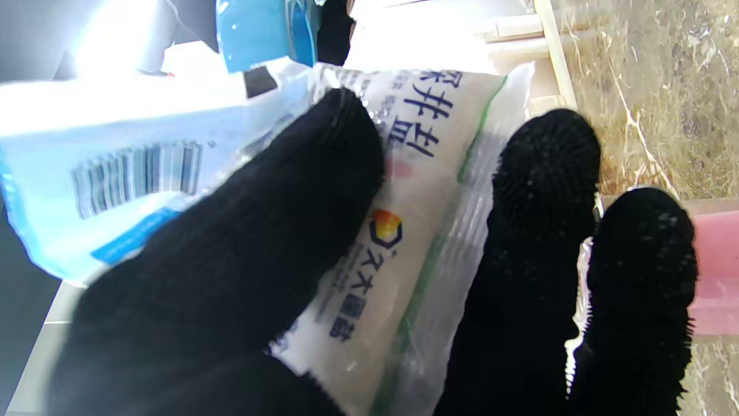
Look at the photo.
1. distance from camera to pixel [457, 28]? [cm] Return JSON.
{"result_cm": 105.3}
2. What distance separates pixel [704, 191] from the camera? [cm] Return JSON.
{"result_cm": 28.1}
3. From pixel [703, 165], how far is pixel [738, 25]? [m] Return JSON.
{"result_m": 0.104}
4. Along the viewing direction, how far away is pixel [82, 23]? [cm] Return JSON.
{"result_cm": 220.0}
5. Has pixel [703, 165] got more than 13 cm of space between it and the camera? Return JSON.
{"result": true}
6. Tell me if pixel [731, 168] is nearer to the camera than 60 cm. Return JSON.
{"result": true}
